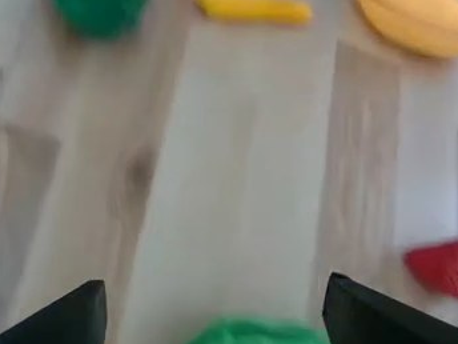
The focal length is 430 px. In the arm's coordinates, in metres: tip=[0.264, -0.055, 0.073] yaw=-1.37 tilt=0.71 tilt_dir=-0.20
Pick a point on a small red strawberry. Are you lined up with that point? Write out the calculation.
Small red strawberry: at (449, 264)
Where the gripper would land if lowered straight down: (137, 320)
Gap right in the image ≈ 0.150 m
Gap up in the image ≈ 0.028 m
Image right, in the arm's axes = (cos(yaw), sin(yaw)) = (cos(-1.37), sin(-1.37)) = (0.199, -0.980)
Image up, in the arm's axes = (-sin(yaw), cos(yaw)) = (0.980, 0.199)
Move = gap right * image right + gap up * image up = 0.150 * (0.199, -0.980) + 0.028 * (0.980, 0.199) = (0.057, -0.141) m
Target = tip + move = (0.264, -0.055) + (0.057, -0.141) = (0.321, -0.196) m
Distance to move = sqrt(0.057^2 + (-0.141)^2) = 0.152 m
Lined up (within 0.02 m)? 0.152 >= 0.02, so no
